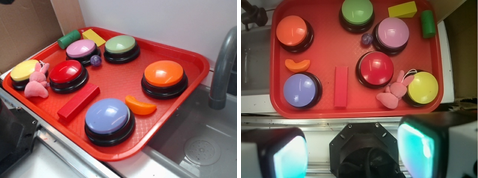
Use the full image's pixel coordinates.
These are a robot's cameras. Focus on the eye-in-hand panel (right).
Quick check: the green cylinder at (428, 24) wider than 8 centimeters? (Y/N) N
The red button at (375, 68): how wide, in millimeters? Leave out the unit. 80
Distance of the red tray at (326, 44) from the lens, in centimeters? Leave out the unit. 29.3
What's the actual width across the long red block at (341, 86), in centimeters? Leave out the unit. 2.8
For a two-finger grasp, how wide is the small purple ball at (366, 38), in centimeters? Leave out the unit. 2.6
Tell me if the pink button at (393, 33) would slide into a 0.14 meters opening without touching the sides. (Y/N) Y
